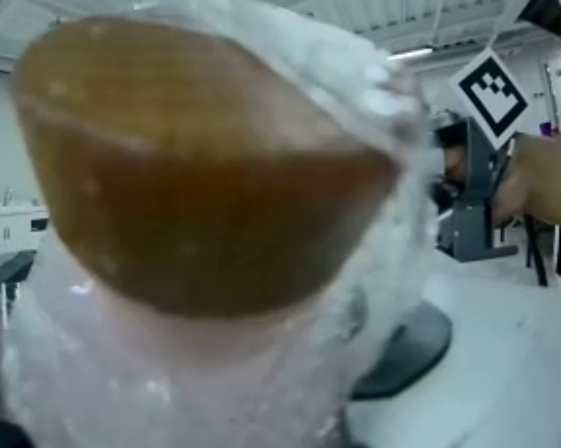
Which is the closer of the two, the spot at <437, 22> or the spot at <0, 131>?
The nearer one is the spot at <0, 131>.
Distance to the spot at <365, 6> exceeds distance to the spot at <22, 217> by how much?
by 54 cm
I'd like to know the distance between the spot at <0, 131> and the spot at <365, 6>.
About 493 cm apart.
